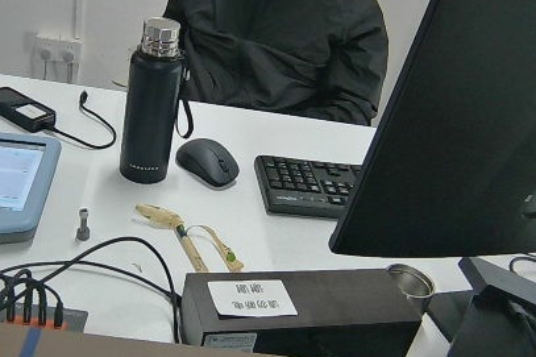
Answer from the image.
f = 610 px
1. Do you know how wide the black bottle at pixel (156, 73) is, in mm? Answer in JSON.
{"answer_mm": 69}
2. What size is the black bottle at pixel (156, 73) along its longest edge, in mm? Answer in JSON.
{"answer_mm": 227}
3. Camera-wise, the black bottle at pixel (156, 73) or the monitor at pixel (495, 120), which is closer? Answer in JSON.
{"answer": "monitor"}
